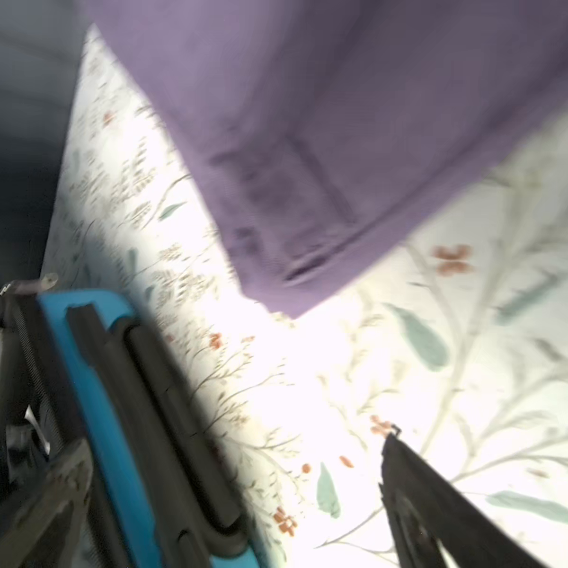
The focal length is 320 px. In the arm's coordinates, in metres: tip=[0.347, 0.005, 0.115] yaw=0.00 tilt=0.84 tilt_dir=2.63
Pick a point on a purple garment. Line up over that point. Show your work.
Purple garment: at (337, 111)
Spot straight below the gripper: (370, 365)
Gap right in the image ≈ -0.006 m
Gap up in the image ≈ 0.114 m
Image right, in the arm's axes = (cos(yaw), sin(yaw)) = (cos(0.00), sin(0.00)) = (1.000, 0.000)
Image up, in the arm's axes = (-sin(yaw), cos(yaw)) = (0.000, 1.000)
Move = gap right × image right + gap up × image up = -0.006 × (1.000, 0.000) + 0.114 × (0.000, 1.000) = (-0.006, 0.114) m
New position = tip + move = (0.347, 0.005) + (-0.006, 0.114) = (0.341, 0.119) m
Length of the move = √((-0.006)² + 0.114²) = 0.114 m
Already lined up (within 0.02 m)? 0.114 ≥ 0.02, so no
